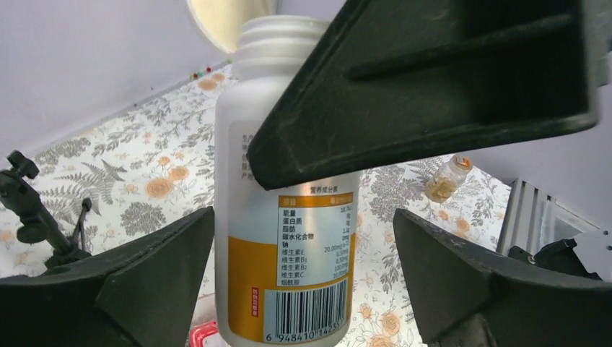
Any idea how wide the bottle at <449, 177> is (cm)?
Probably around 4.9 cm.
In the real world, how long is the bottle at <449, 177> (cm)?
Maybe 10.7 cm.
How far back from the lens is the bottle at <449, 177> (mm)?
About 573 mm from the camera.
